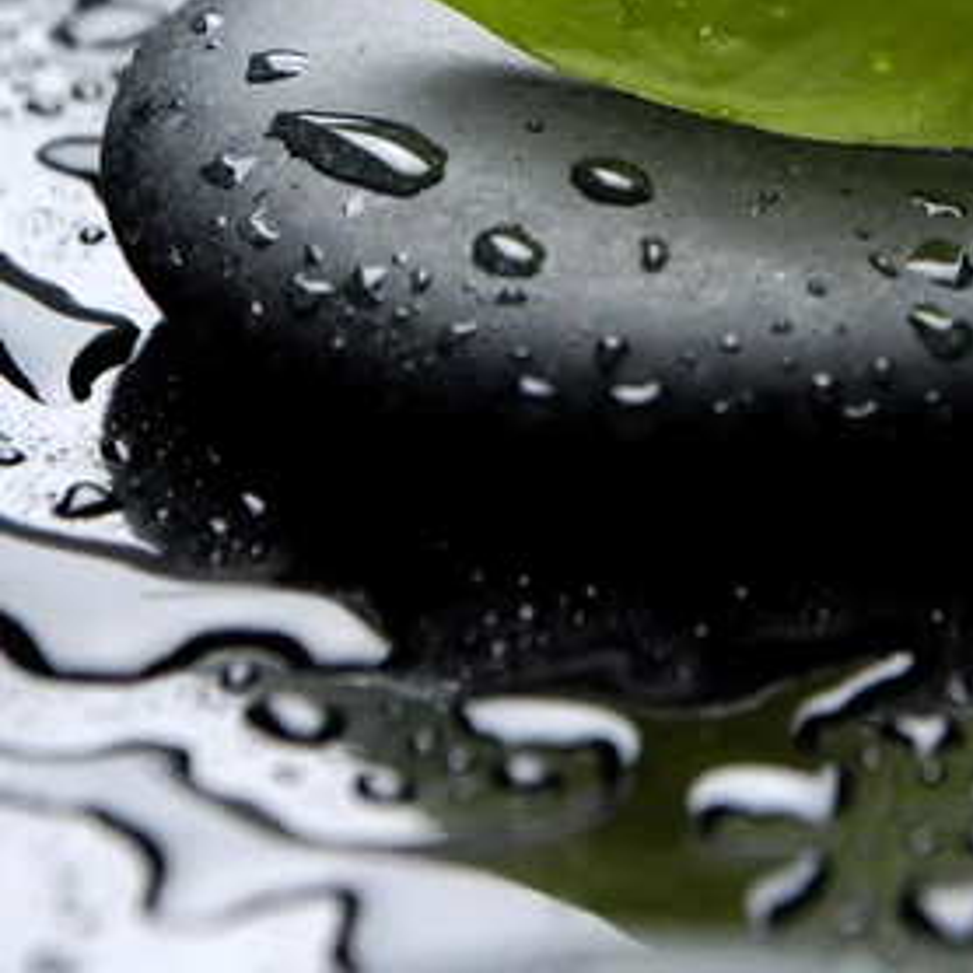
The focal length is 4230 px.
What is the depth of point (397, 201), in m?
0.279
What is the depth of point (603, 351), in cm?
27.1
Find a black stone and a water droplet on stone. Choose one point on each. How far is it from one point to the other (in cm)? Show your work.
Black stone: at (670, 250), depth ~ 27.5 cm
Water droplet on stone: at (362, 152), depth ~ 28.3 cm
Offset in the image plane ~ 2.1 cm
Depth offset = 28.3 - 27.5 = 0.8 cm
Straight-line distance = sqrt(offset in the image plane**2 + depth offset**2) = sqrt(2.1**2 + 0.8**2) = 2.2 cm
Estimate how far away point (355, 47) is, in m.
0.292
